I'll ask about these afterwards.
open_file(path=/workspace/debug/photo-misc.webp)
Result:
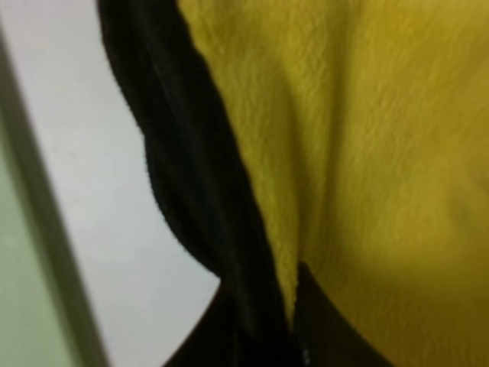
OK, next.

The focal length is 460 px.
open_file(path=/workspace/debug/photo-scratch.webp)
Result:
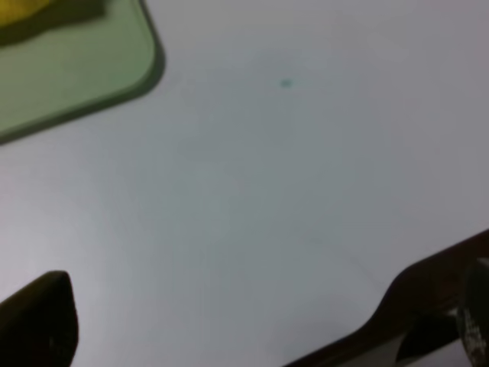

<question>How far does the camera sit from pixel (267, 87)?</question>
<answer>13.2 inches</answer>
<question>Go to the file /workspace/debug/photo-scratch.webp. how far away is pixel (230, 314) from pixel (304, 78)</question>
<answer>6.8 inches</answer>
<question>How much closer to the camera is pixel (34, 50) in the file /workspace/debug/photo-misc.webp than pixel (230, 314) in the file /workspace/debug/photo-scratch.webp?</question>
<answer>3.6 inches</answer>
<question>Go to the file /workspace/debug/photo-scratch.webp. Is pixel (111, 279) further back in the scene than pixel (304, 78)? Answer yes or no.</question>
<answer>No</answer>
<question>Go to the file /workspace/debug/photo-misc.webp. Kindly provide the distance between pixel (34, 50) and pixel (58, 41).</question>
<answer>0.4 inches</answer>
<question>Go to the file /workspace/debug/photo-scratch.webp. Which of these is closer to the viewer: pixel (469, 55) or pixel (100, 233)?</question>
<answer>Pixel (100, 233)</answer>
